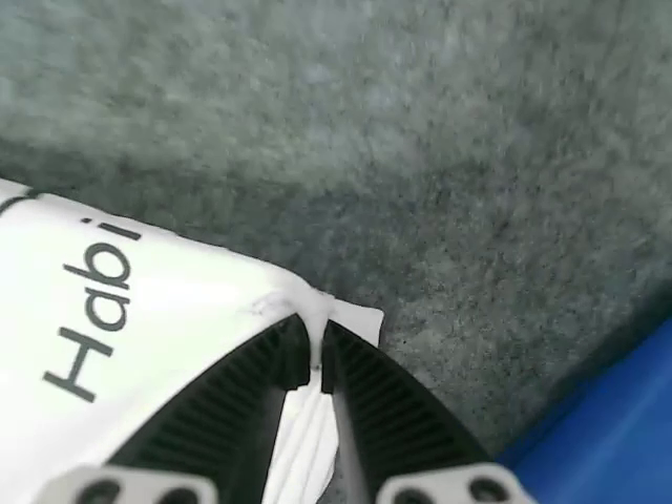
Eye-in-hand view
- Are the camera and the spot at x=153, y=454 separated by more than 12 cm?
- No.
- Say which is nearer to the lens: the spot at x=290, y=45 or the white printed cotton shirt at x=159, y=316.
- The white printed cotton shirt at x=159, y=316.
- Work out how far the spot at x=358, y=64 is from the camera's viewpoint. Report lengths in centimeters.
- Around 15.9 cm.
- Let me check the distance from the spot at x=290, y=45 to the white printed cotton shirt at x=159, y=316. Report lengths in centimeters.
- Around 9.6 cm.
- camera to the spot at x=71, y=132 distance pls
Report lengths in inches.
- Around 6.1 in.
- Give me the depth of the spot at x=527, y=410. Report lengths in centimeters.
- Around 18.6 cm.
